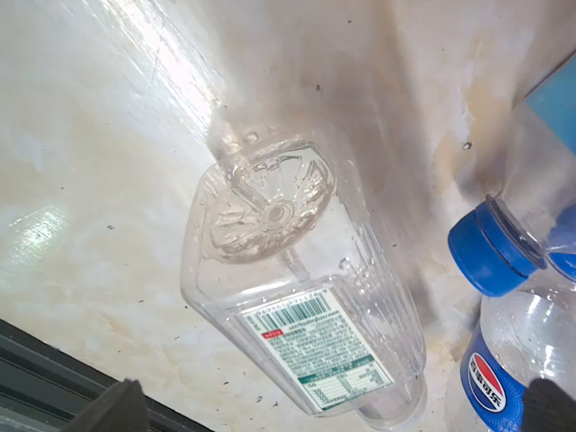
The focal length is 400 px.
Suppose a detector swapped the horizontal pixel positions of the bottle located at (288, 277) and the blue cap located at (493, 249), with x growing rightward. Would the x-value it gives the bottle located at (288, 277) be too small or too large?
=> Too large
If you cut the photo vertically between the blue cap located at (493, 249) and the bottle located at (288, 277), would the bottle located at (288, 277) be on the left-hand piece?
=> Yes
